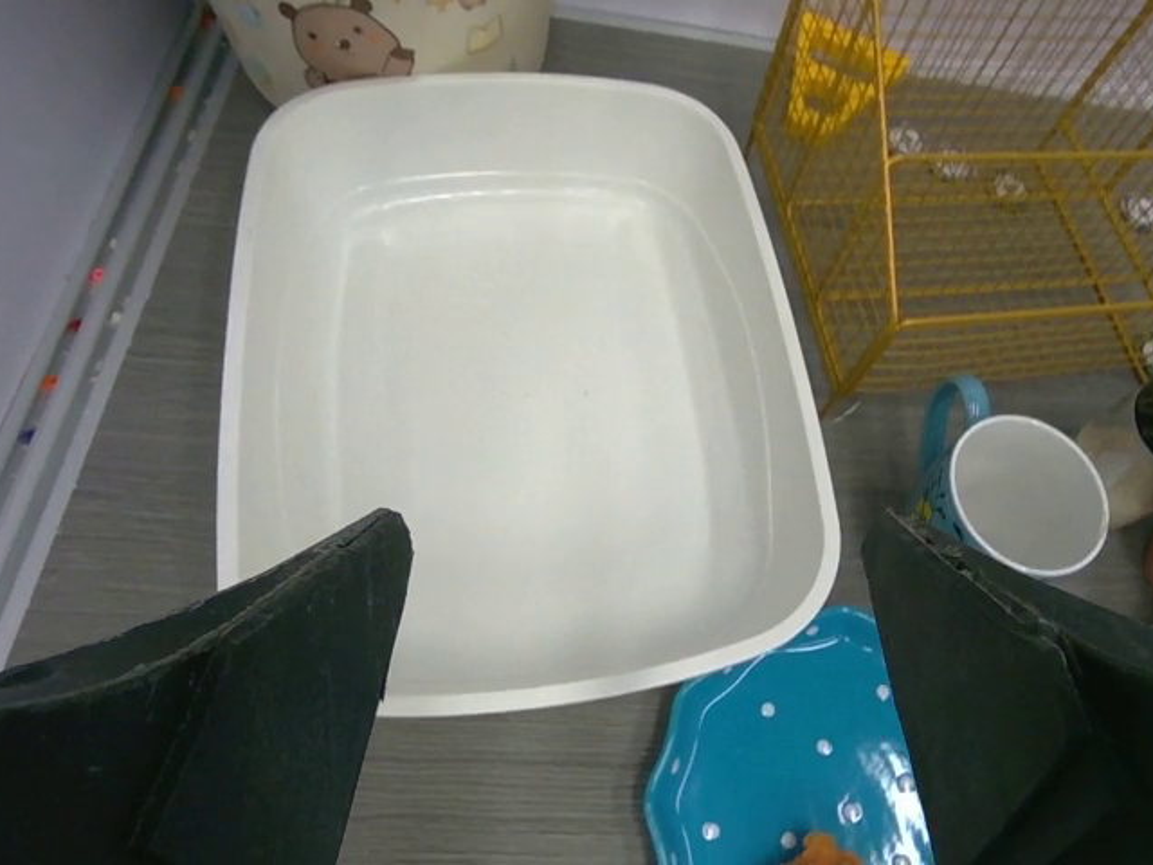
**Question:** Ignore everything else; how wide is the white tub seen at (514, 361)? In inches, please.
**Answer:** 10.9

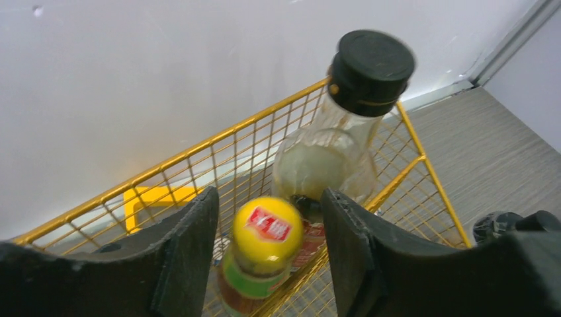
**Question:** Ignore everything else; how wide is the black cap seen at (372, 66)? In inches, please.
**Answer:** 1.1

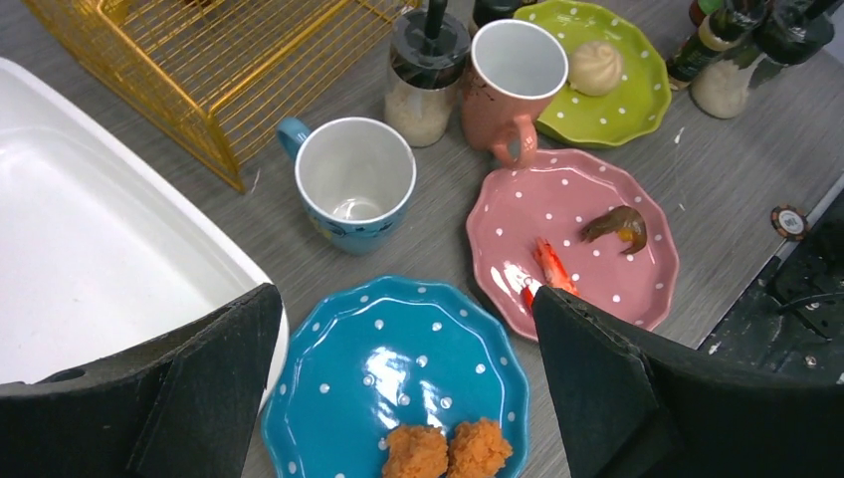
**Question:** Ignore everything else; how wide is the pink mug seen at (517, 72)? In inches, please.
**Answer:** 2.7

